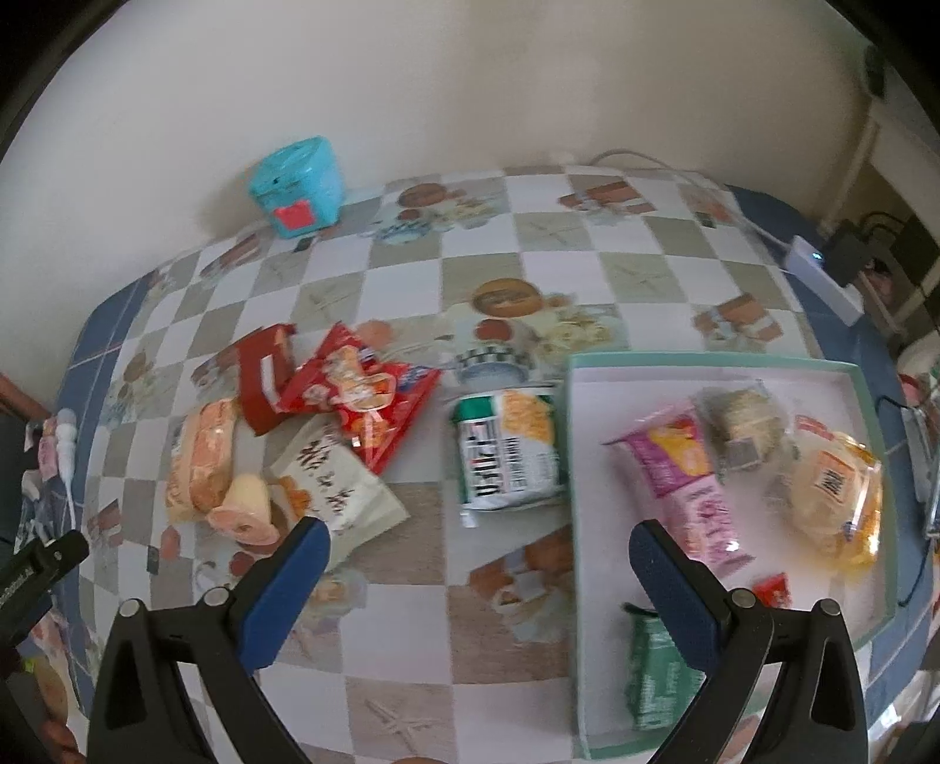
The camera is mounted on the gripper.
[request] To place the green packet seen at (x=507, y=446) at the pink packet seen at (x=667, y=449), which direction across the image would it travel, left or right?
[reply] Right.
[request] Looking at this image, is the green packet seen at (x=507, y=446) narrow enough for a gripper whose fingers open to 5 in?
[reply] Yes.
